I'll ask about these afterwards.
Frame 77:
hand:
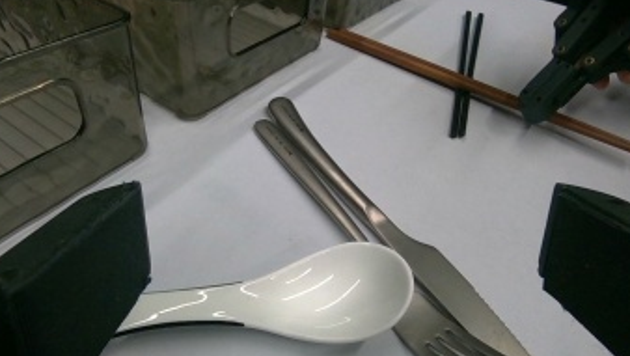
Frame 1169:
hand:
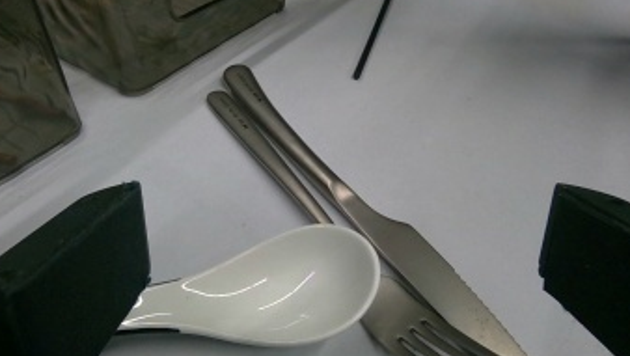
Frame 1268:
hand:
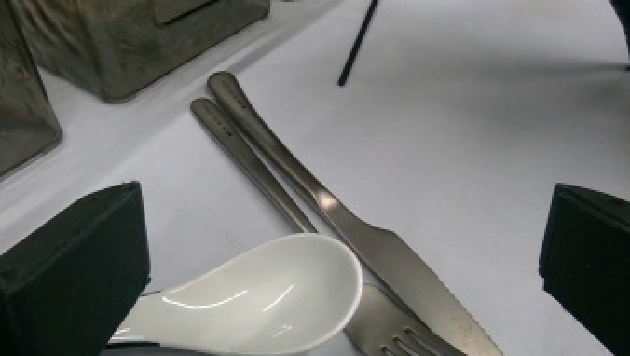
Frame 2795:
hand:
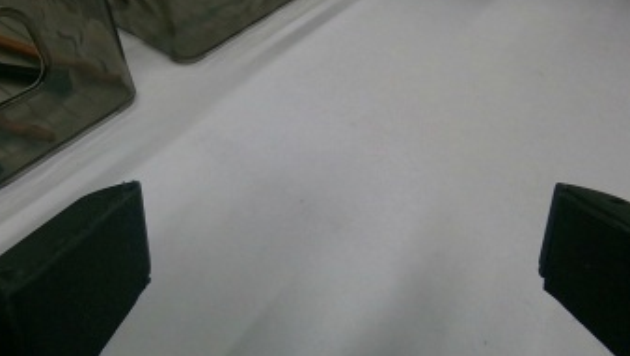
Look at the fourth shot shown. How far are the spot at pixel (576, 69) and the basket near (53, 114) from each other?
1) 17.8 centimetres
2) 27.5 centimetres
2
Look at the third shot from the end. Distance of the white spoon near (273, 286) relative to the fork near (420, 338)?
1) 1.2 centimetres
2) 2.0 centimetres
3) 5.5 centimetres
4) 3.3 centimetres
3
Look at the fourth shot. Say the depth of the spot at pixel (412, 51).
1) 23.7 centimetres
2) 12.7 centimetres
1
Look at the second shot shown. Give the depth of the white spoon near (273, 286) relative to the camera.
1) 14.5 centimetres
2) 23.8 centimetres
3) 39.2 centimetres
1
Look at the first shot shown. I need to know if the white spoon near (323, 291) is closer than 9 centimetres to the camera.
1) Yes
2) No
2
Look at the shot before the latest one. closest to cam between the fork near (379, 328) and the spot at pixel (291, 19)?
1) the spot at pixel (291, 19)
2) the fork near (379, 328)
2
